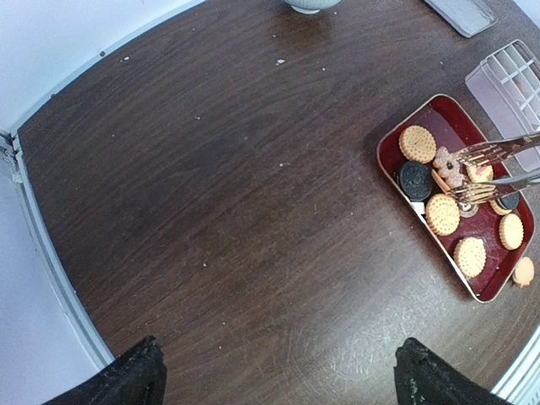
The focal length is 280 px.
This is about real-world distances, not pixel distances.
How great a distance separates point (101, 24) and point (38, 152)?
0.201 metres

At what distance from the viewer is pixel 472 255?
27.8 cm

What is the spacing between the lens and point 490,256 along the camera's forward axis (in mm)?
293

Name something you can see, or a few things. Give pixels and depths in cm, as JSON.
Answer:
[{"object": "tray", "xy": [456, 126], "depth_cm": 31.9}]

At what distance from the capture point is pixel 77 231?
0.896 ft

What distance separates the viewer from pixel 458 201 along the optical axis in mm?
291

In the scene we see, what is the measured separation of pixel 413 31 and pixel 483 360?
1.615ft

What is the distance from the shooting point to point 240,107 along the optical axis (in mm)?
311

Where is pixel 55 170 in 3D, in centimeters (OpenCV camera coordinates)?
(-28.3, -5.1, 28.5)

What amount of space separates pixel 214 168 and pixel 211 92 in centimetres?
9.8

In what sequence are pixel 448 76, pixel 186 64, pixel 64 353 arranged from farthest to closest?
pixel 448 76 → pixel 186 64 → pixel 64 353

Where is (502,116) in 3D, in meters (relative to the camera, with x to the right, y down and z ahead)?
(0.332, -0.139, 0.313)

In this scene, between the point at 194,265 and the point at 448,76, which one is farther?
the point at 448,76

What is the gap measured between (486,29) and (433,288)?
1.720 feet

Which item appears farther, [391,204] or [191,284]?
[391,204]

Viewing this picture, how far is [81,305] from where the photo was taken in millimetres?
257

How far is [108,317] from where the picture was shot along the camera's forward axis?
0.258m

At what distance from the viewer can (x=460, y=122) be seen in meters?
0.315
